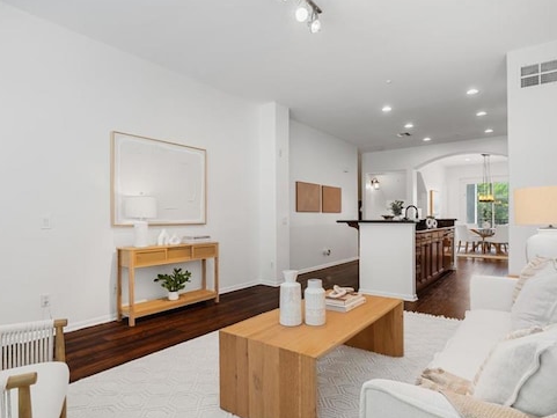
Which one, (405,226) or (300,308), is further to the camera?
(405,226)

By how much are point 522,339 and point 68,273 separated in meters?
3.51

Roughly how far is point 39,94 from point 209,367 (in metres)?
2.77

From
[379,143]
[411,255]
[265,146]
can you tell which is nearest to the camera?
[411,255]

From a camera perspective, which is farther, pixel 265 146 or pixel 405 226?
pixel 265 146

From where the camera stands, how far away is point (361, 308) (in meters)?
2.34

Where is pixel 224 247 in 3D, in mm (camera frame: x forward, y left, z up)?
(4803, 773, -548)

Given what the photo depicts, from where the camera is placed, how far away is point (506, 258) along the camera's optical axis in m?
8.51

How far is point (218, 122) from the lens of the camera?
4.76 metres

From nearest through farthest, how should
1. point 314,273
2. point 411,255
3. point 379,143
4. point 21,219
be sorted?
point 21,219 → point 411,255 → point 314,273 → point 379,143

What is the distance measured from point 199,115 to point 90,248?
2.15 metres

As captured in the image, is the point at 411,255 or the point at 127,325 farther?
the point at 411,255

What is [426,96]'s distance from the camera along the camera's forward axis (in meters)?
4.99

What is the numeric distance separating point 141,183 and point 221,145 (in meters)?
1.38

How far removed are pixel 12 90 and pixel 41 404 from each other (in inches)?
108

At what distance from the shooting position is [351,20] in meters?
3.07

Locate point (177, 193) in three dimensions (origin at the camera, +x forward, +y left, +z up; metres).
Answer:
(4.17, 1.24, 0.18)

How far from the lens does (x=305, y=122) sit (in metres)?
6.42

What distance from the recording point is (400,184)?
30.0 ft

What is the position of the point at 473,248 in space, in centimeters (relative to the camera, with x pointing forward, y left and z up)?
(996, -575, -117)

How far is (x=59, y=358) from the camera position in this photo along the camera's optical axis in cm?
158

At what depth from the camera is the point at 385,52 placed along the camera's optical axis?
12.0 feet

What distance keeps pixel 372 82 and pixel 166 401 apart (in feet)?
13.8
